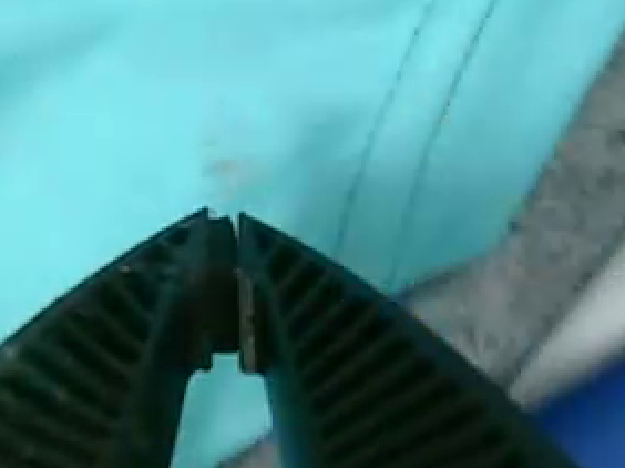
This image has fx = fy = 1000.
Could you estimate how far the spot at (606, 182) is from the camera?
16.7cm

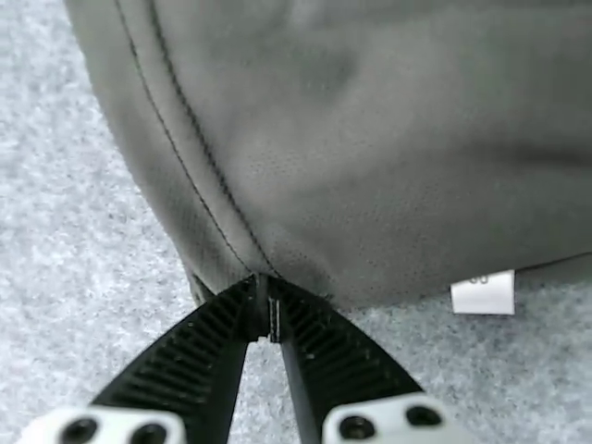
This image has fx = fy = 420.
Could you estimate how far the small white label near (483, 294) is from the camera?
11.4cm

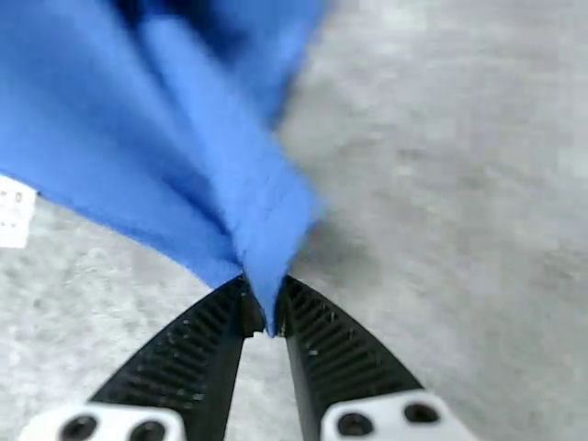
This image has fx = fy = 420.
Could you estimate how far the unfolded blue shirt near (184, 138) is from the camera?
15.5cm

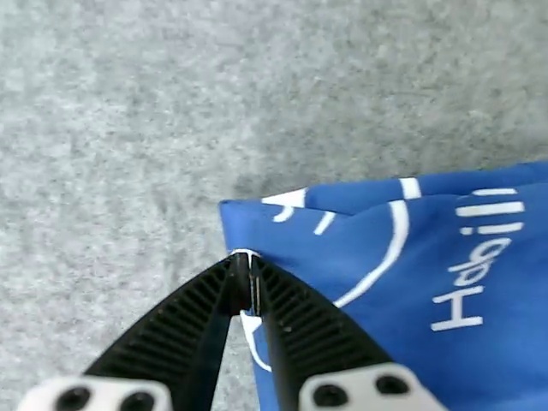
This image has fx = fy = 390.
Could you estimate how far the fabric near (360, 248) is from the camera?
12.9cm

